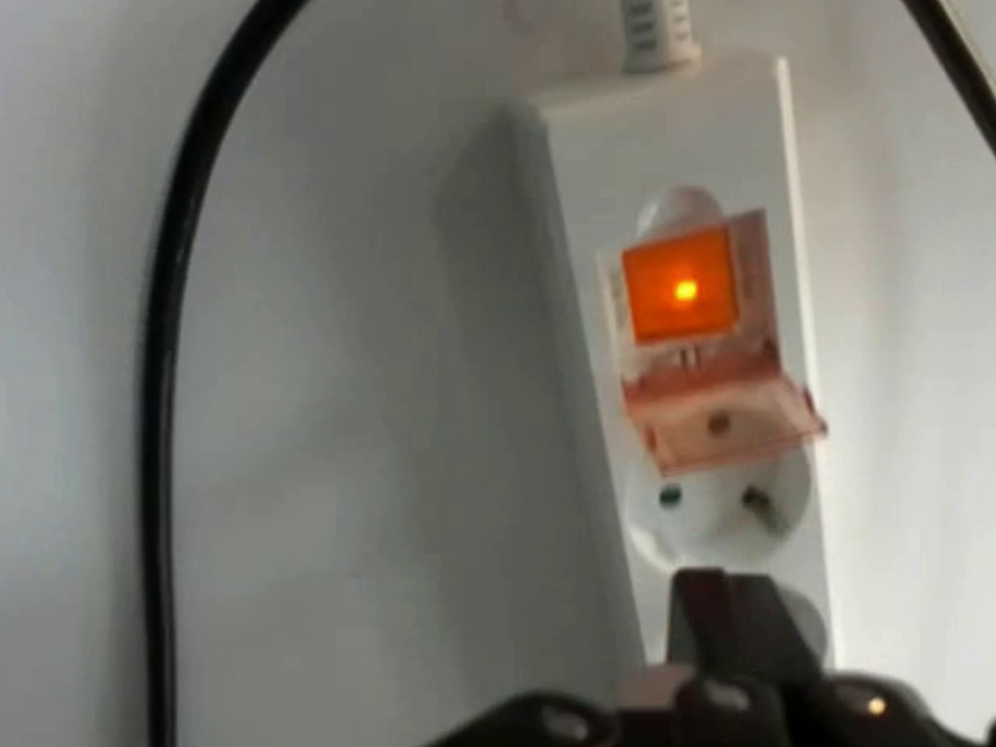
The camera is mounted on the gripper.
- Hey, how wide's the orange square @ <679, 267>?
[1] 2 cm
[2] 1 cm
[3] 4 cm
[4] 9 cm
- 1
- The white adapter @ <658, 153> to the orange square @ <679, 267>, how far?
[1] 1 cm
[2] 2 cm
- 2
